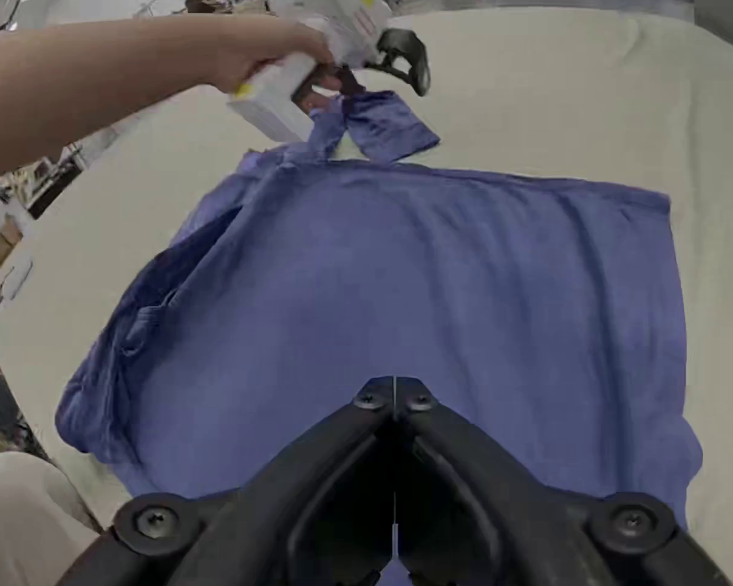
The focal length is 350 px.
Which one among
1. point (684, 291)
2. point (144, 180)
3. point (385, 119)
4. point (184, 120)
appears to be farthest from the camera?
point (184, 120)

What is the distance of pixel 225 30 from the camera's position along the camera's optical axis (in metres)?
0.225

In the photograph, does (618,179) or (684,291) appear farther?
(618,179)

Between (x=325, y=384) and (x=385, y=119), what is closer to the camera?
(x=325, y=384)

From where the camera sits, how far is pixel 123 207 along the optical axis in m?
0.547

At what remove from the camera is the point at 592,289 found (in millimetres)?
221

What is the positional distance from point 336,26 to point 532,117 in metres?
0.269

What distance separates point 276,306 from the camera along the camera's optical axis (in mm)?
299

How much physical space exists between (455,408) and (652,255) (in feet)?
0.660

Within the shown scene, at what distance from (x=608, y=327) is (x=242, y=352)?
0.281 m

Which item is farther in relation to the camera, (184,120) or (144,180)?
(184,120)

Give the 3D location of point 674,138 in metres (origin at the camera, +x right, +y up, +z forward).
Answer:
(0.375, 0.169, 0.274)

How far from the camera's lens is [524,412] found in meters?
0.195

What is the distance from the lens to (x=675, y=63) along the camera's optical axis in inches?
14.64

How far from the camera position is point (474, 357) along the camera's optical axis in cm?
22.6

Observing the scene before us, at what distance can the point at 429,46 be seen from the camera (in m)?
0.632

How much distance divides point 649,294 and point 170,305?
1.369 ft

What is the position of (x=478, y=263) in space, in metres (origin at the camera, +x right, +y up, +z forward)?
(0.090, 0.022, 0.267)

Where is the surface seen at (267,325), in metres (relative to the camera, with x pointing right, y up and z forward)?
(-0.084, -0.029, 0.288)

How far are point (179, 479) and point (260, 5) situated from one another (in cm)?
572.9

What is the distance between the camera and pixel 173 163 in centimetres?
59.1

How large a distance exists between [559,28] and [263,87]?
0.789 m

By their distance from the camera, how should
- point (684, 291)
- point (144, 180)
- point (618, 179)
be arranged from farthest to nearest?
point (144, 180) → point (618, 179) → point (684, 291)
